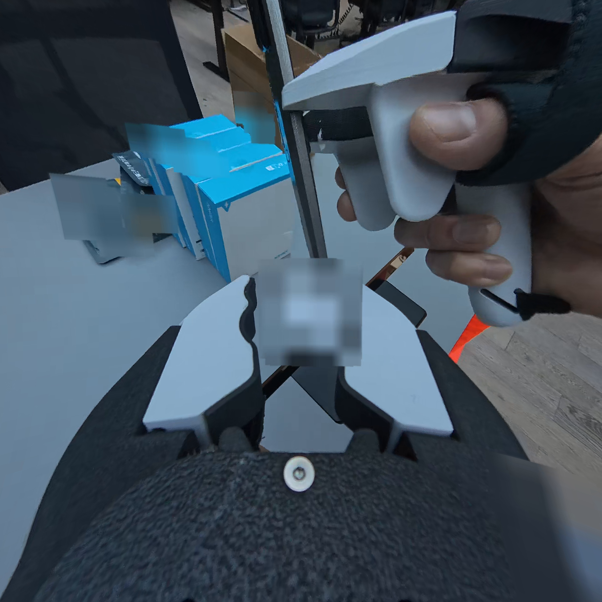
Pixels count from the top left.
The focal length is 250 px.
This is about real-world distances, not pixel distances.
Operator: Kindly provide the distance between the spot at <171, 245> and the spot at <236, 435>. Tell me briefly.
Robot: Just about 47.2 centimetres.
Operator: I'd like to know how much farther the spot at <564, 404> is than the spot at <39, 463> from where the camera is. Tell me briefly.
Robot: Just about 93.6 centimetres.
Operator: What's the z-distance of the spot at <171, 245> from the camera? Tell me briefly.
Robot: Close to 45.4 centimetres.
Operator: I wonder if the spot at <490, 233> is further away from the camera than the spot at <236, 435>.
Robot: Yes.
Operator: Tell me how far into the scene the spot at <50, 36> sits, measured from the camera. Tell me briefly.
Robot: About 45.4 centimetres from the camera.
